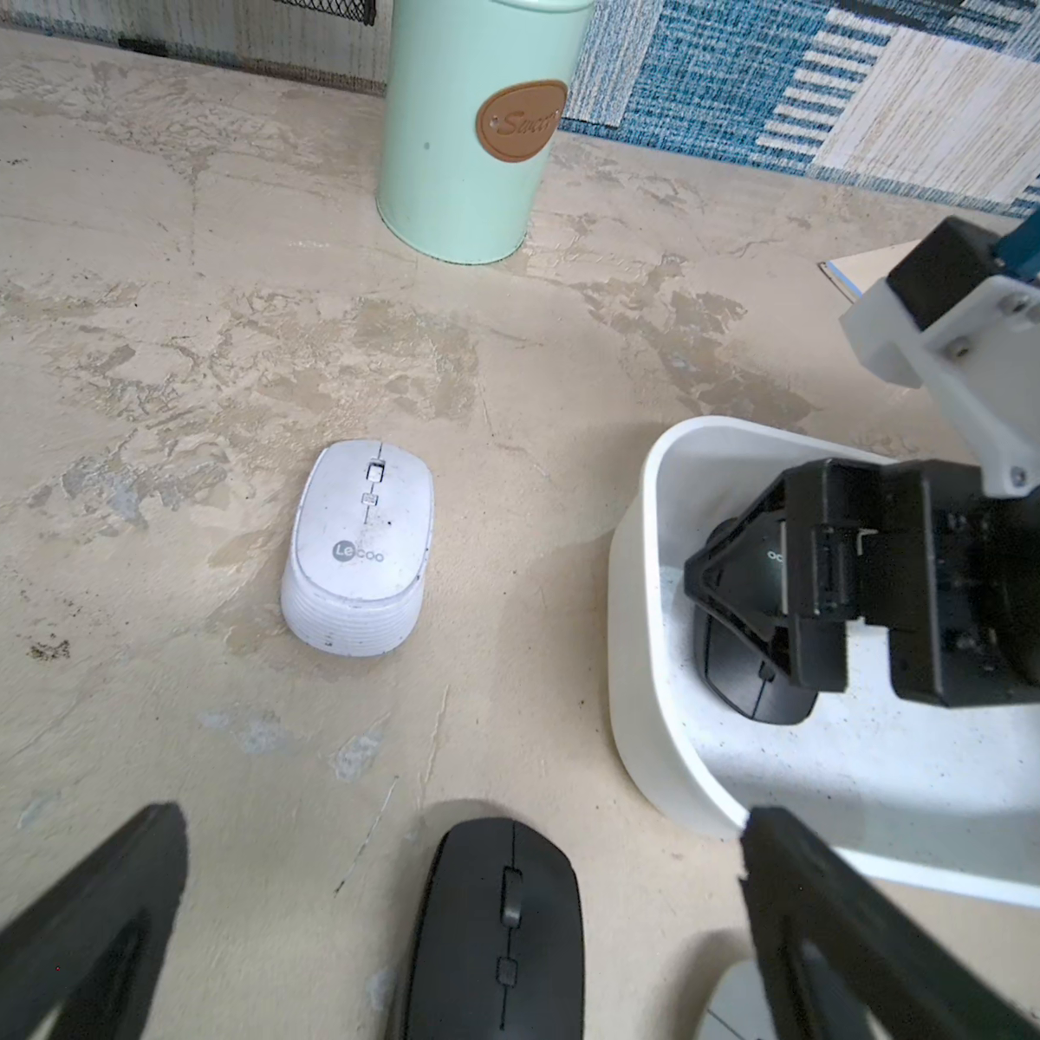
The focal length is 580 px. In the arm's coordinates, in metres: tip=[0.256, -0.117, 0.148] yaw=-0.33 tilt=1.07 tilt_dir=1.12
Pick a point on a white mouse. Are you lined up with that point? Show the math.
White mouse: at (354, 572)
Where the gripper would land if it went straight down: (387, 880)
Gap right in the image ≈ -0.023 m
Gap up in the image ≈ 0.094 m
Image right, in the arm's axes = (cos(yaw), sin(yaw)) = (cos(-0.33), sin(-0.33)) = (0.946, -0.324)
Image up, in the arm's axes = (-sin(yaw), cos(yaw)) = (0.324, 0.946)
Move = gap right · image right + gap up · image up = -0.023 · (0.946, -0.324) + 0.094 · (0.324, 0.946) = (0.009, 0.096) m
New position = tip + move = (0.256, -0.117) + (0.009, 0.096) = (0.265, -0.021) m
Distance to move = √(0.009² + 0.096²) = 0.096 m
Lined up (within 0.02 m)? 0.096 ≥ 0.02, so no
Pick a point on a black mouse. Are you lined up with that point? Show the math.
Black mouse: at (493, 980)
Where the gripper would land if it went straight down: (387, 880)
Gap right in the image ≈ 0.031 m
Gap up in the image ≈ -0.025 m
Image right, in the arm's axes = (cos(yaw), sin(yaw)) = (cos(-0.33), sin(-0.33)) = (0.946, -0.324)
Image up, in the arm's axes = (-sin(yaw), cos(yaw)) = (0.324, 0.946)
Move = gap right · image right + gap up · image up = 0.031 · (0.946, -0.324) + (-0.025) · (0.324, 0.946) = (0.021, -0.034) m
New position = tip + move = (0.256, -0.117) + (0.021, -0.034) = (0.277, -0.151) m
Distance to move = √(0.021² + (-0.034)²) = 0.040 m
Lined up (within 0.02 m)? 0.040 ≥ 0.02, so no
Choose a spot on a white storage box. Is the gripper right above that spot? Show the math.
White storage box: at (1036, 807)
Where the gripper would land if it went straight down: (387, 880)
Gap right in the image ≈ 0.295 m
Gap up in the image ≈ 0.028 m
Image right, in the arm's axes = (cos(yaw), sin(yaw)) = (cos(-0.33), sin(-0.33)) = (0.946, -0.324)
Image up, in the arm's axes = (-sin(yaw), cos(yaw)) = (0.324, 0.946)
Move = gap right · image right + gap up · image up = 0.295 · (0.946, -0.324) + 0.028 · (0.324, 0.946) = (0.288, -0.069) m
New position = tip + move = (0.256, -0.117) + (0.288, -0.069) = (0.544, -0.186) m
Distance to move = √(0.288² + (-0.069)²) = 0.296 m
Lined up (within 0.02 m)? 0.296 ≥ 0.02, so no
